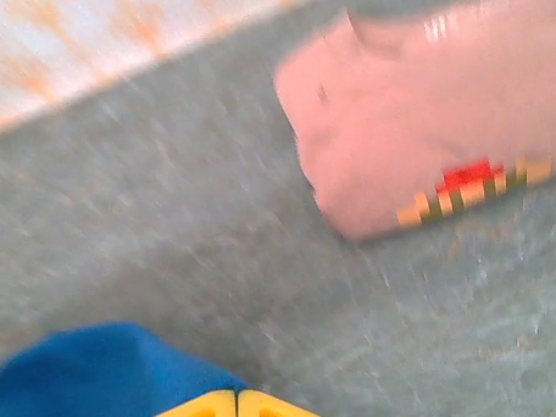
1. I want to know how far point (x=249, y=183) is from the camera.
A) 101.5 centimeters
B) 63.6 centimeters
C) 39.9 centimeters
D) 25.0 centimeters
C)
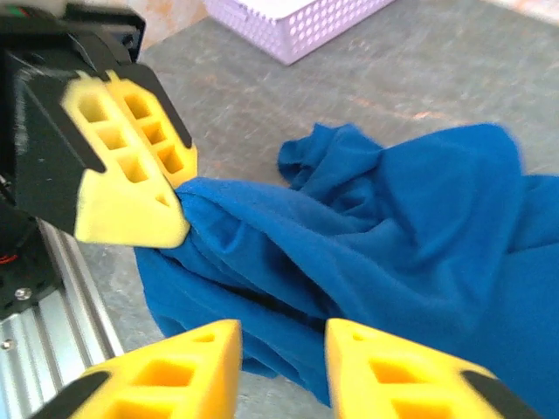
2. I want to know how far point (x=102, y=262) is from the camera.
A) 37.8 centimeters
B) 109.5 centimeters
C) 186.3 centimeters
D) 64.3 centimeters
A)
